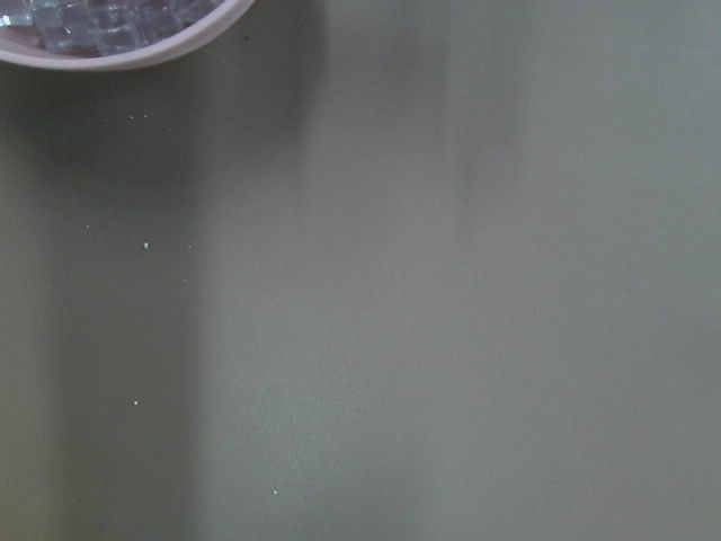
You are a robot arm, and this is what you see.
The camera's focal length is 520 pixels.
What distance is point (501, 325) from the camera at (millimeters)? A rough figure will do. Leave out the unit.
331
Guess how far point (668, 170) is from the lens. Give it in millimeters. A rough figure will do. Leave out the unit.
324
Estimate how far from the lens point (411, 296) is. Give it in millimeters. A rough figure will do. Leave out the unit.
325
